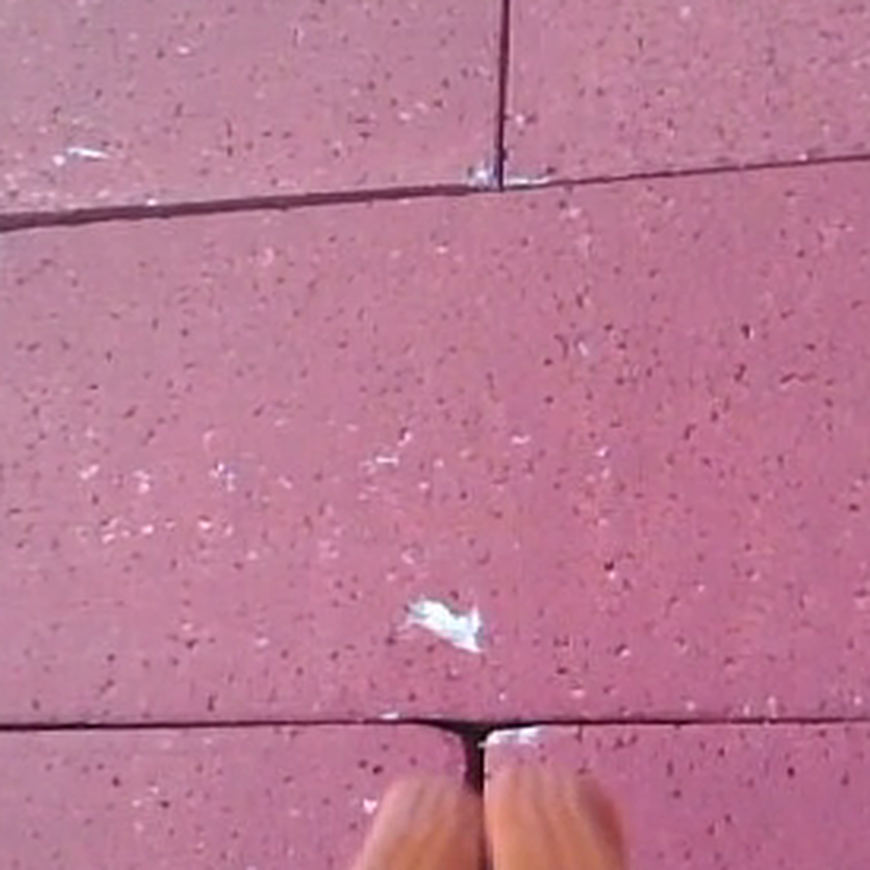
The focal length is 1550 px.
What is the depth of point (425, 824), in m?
0.10
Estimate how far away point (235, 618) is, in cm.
33.1
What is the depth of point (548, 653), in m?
0.31
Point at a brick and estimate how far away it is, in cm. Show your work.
Location: (703, 428)
Endpoints: (494, 193), (500, 715)
Apparent size = sqrt((500 - 494)**2 + (715 - 193)**2) = 522 px
True size ~ 11.6 cm
Distance = focal length * true size / apparent size = 1550 * 11.6 / 522 = 34.4 cm
